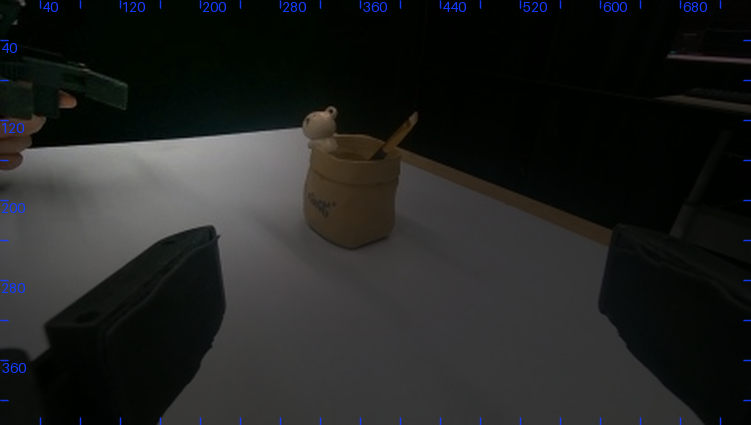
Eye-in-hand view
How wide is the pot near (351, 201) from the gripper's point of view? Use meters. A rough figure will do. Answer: 0.07 meters
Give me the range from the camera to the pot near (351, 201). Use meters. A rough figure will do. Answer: 0.30 meters
